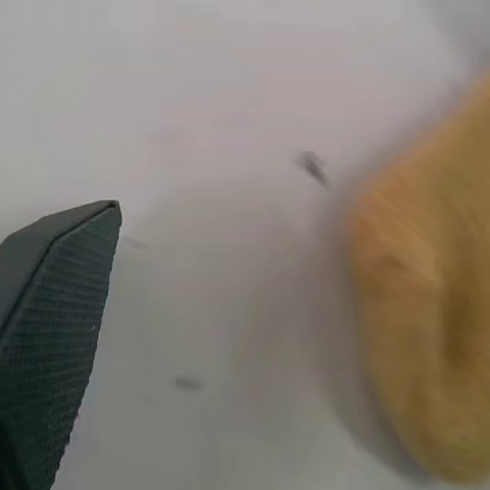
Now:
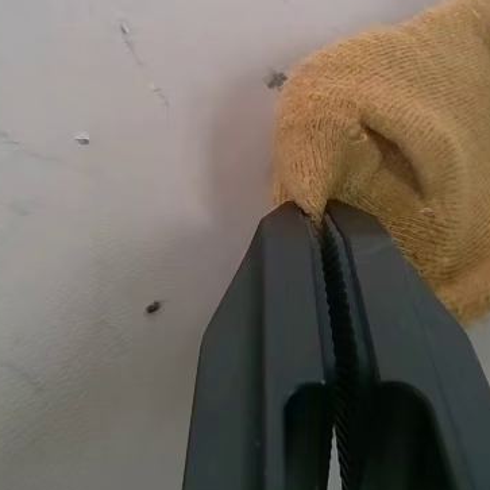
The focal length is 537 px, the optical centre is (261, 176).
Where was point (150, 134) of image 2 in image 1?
[193, 224]
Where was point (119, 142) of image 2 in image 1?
[166, 234]
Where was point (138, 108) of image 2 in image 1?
[183, 202]
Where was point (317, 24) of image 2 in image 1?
[353, 103]
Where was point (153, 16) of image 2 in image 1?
[198, 118]
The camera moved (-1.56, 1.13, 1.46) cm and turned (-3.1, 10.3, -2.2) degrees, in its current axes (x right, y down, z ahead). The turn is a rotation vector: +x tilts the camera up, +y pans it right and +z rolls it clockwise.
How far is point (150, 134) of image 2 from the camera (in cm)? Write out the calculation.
Match in image 1: (193, 224)
Lens distortion: small
With the camera's turn undone = (193, 224) rotated by (3.1, -10.3, 2.2) degrees = (91, 191)
Shift in x = 91 − 150 = -59 px
Pixels from centre = 91 − 261 = -170 px
Depth = (focal length × move right − pixels from centre × move ahead) ÷ shift = (537 × (-1.56) − (-170) × 1.46) ÷ (-59) = (-837.72 − (-248.2)) ÷ (-59) = -589.52 ÷ (-59) = 10.0 cm
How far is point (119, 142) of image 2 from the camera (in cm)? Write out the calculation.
Match in image 1: (166, 234)
Lens distortion: small
With the camera's turn undone = (166, 234) rotated by (3.1, -10.3, 2.2) degrees = (61, 201)
Shift in y = 201 − 142 = 59 px
Pixels from centre = 201 − 176 = 25 px
Depth = (focal length × move down − pixels from centre × move ahead) ÷ shift = (537 × 1.13 − 25 × 1.46) ÷ 59 = (606.81 − 36.5) ÷ 59 = 570.31 ÷ 59 = 9.7 cm
